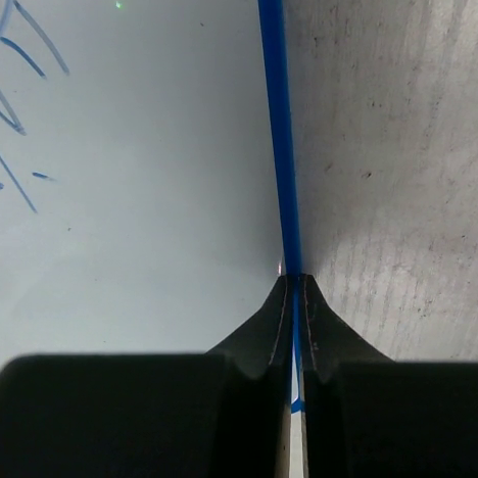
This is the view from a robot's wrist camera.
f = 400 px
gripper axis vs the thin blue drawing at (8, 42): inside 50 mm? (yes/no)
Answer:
no
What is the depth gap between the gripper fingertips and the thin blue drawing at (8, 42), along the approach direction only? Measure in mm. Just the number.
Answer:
35
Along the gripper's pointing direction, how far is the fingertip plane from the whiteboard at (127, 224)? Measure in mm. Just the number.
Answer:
17
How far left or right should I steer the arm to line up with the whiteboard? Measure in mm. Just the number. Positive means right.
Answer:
-63
